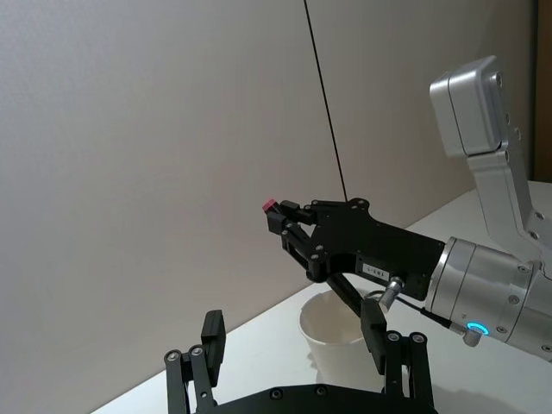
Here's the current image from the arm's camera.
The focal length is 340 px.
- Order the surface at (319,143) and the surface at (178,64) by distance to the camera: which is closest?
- The surface at (178,64).
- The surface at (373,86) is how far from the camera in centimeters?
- 57.4 centimetres.
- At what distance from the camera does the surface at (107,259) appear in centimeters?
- 43.1 centimetres.
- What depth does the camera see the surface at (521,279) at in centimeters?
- 19.5 centimetres.
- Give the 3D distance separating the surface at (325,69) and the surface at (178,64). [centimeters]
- 22.5 centimetres.
